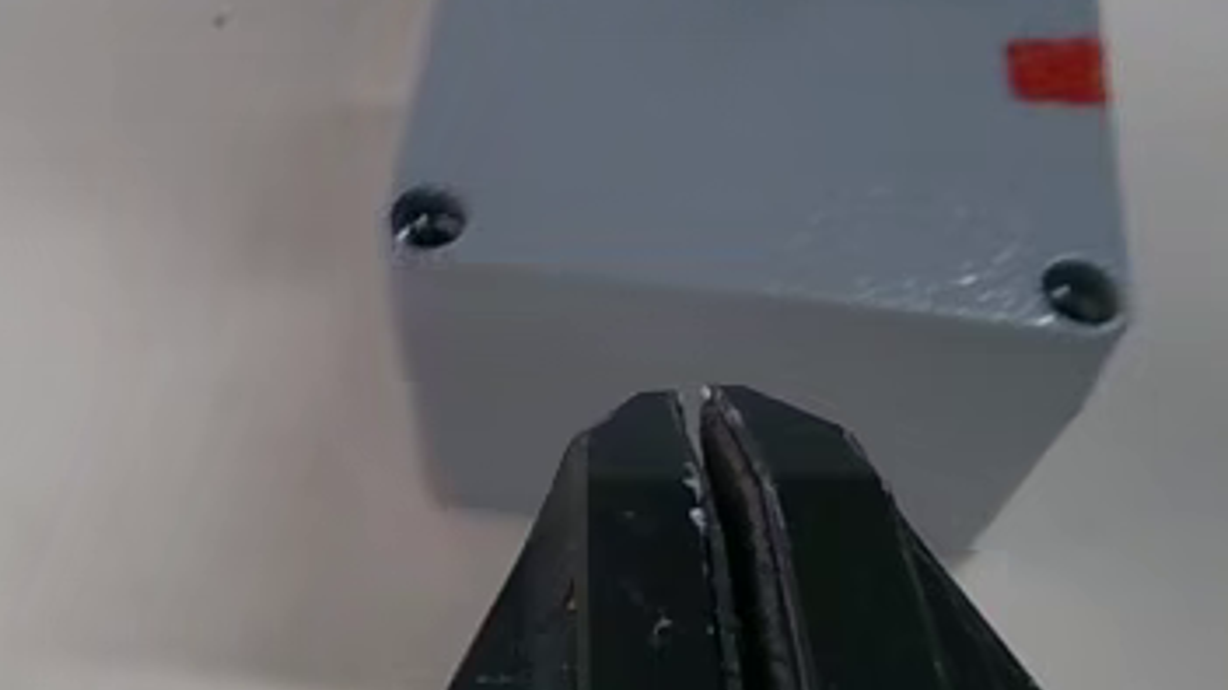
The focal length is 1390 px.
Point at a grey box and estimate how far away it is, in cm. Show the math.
Position in the image: (757, 113)
Endpoints: (409, 122), (1112, 191)
Span in the image = sqrt((1112 - 409)**2 + (191 - 122)**2) = 706 px
Real span ~ 6.9 cm
Distance from the camera = focal length * real span / span in the image = 1390 * 6.9 / 706 = 13.6 cm
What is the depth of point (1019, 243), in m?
0.130
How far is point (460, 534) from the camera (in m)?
0.170
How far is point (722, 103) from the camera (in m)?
0.139
